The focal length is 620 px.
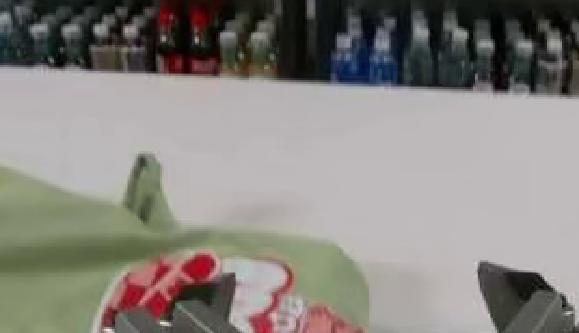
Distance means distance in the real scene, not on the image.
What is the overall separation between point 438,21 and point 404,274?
1113mm

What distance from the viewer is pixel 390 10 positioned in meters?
1.436

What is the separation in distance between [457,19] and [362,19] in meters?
0.219

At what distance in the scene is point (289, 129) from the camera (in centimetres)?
51.2

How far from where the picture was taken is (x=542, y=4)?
1391 millimetres

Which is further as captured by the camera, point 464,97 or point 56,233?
point 464,97

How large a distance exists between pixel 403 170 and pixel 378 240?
0.086 meters

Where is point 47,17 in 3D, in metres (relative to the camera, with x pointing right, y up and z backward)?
(-0.558, 0.347, -1.481)

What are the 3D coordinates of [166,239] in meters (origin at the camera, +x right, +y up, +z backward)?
(-0.073, -0.043, -0.380)

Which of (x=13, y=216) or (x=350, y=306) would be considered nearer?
(x=350, y=306)

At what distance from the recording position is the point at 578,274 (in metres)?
0.353

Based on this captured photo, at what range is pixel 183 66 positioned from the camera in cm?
138.3

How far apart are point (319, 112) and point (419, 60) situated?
79.2cm

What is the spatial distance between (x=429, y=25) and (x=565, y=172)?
0.981 metres

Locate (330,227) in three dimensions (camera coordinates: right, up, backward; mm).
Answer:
(28, -40, -402)

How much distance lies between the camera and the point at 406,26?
4.527ft

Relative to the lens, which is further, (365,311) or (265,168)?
(265,168)

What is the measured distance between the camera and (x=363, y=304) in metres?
0.327

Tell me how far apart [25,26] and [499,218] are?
1.325 m

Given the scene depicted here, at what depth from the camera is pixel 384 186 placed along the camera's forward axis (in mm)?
439

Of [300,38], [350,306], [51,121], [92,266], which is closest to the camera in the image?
[350,306]

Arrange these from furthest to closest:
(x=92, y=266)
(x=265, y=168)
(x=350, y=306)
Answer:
1. (x=265, y=168)
2. (x=92, y=266)
3. (x=350, y=306)

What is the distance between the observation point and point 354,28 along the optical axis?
1364mm
